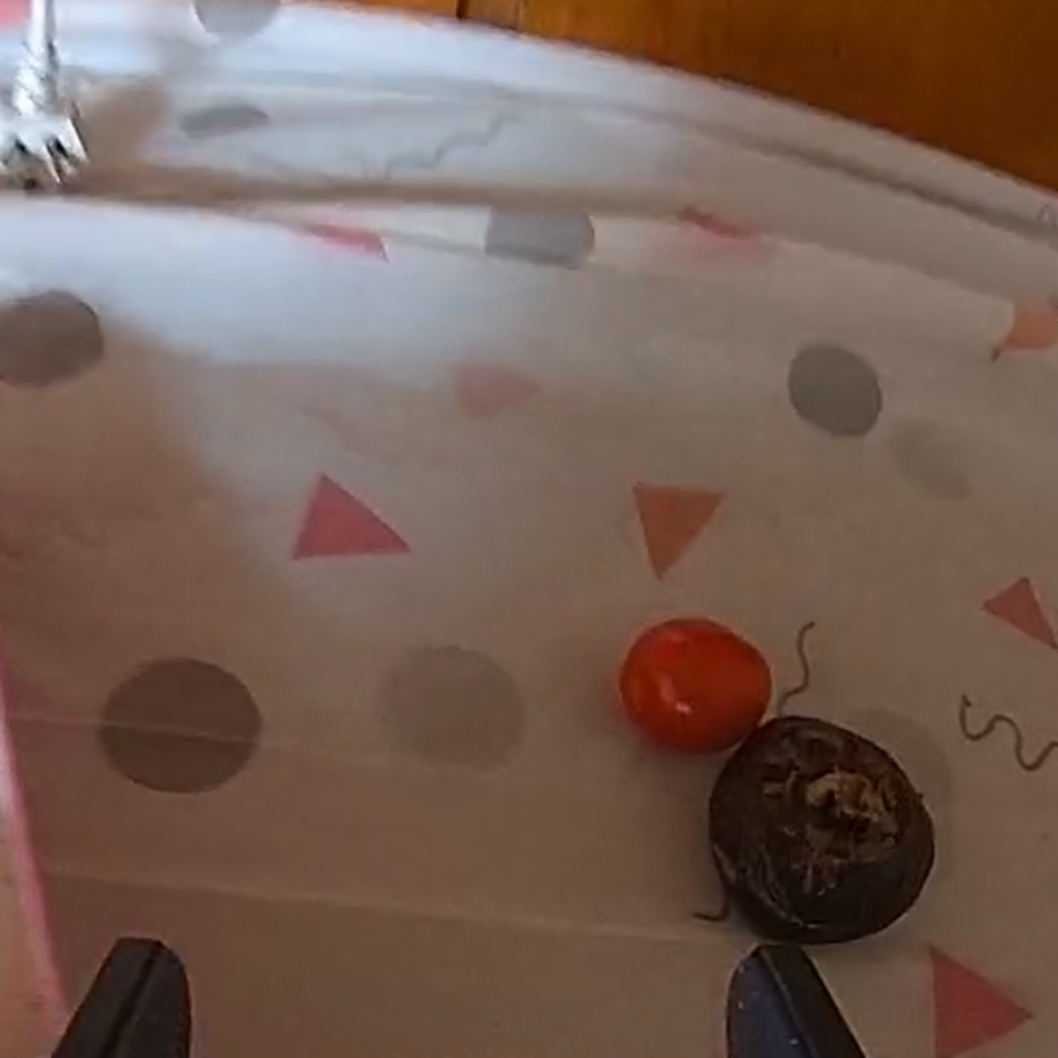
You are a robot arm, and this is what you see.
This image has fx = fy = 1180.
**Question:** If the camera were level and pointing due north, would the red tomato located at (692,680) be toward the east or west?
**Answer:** East.

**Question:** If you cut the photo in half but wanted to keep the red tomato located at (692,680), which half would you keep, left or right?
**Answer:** Right.

